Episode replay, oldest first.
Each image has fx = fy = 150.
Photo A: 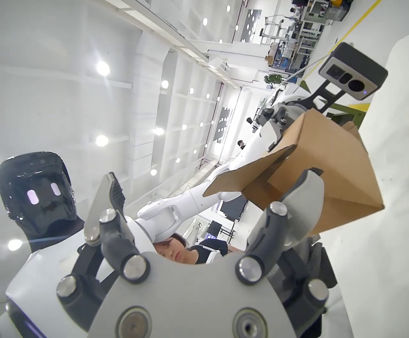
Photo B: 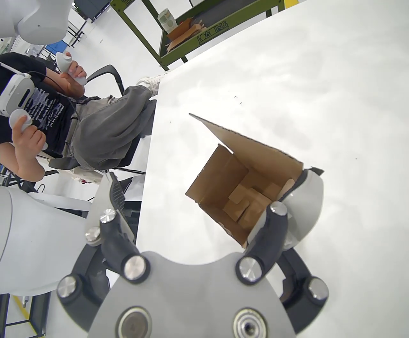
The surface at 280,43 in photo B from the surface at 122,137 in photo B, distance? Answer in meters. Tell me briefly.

Straight line: 0.46 m.

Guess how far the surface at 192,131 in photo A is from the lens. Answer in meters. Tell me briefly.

That's 5.86 m.

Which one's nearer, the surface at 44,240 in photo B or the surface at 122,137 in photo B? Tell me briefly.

Closer: the surface at 44,240 in photo B

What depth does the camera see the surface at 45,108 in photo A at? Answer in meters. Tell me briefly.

Around 2.52 m.

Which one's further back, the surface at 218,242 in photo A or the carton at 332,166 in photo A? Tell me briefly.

That's the surface at 218,242 in photo A.

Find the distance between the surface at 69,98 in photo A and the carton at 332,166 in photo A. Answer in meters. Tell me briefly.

Estimated: 4.00 m.

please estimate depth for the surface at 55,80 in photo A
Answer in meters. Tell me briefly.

It's 2.51 m away.

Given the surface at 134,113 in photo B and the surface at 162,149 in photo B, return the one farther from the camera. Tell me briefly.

the surface at 134,113 in photo B

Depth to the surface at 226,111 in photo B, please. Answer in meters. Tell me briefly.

Depth: 0.31 m.

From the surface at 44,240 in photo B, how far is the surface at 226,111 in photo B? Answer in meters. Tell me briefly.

About 0.47 m, straight-line.

